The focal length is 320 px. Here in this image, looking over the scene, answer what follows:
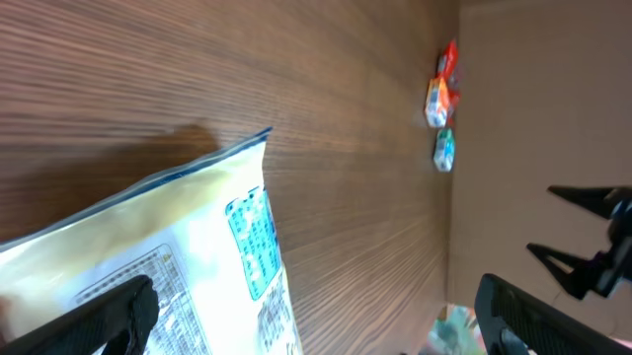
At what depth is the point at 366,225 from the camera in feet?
1.233

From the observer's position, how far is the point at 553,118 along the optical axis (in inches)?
27.06

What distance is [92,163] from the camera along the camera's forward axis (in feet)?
0.443

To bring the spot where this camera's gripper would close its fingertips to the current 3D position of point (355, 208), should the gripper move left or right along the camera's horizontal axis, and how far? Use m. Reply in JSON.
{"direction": "right", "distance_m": 0.044}

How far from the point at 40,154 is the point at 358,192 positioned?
27.9 cm

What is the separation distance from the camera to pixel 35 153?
0.391 ft

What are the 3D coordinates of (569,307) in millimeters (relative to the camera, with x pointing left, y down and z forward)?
(-532, 270, 665)

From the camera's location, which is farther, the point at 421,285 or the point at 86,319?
the point at 421,285

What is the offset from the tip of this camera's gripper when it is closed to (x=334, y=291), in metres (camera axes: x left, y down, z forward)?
(-0.019, 0.079, 0.225)

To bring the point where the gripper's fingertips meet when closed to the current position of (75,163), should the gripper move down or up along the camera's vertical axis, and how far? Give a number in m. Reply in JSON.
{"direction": "up", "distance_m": 0.040}

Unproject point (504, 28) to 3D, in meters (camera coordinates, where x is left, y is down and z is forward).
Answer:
(-0.442, -0.355, 0.745)

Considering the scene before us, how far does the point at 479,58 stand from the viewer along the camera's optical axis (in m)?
0.771

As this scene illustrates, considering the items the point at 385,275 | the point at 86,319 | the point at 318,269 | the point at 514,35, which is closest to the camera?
the point at 86,319

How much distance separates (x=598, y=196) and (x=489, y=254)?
1.351 ft

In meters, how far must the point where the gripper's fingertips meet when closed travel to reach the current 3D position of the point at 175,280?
0.075

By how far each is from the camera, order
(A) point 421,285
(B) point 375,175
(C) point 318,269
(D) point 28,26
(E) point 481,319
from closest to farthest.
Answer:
(E) point 481,319, (D) point 28,26, (C) point 318,269, (B) point 375,175, (A) point 421,285

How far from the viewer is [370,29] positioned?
36.0 cm

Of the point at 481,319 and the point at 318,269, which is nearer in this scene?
the point at 481,319

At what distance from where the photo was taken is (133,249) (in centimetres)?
12.6

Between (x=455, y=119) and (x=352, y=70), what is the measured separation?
0.558 meters

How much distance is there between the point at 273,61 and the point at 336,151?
0.362 ft

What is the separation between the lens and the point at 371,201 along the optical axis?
383 mm

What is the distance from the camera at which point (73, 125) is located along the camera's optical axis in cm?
12.9

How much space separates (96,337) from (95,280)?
57 mm

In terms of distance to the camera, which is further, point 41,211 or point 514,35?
point 514,35

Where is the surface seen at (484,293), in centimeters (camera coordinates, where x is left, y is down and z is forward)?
(-4.8, 3.3, 9.1)

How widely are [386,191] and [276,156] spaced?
225 millimetres
